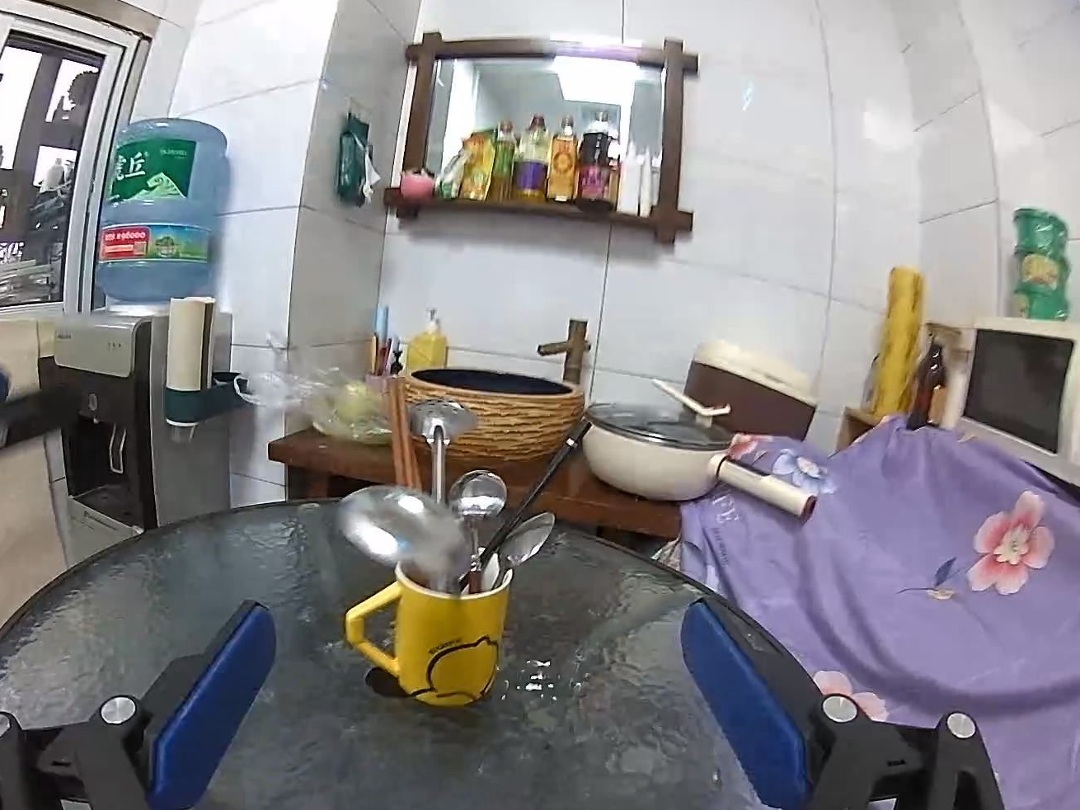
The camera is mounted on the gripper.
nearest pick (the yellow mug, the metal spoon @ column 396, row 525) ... the metal spoon
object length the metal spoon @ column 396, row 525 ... 6.4 cm
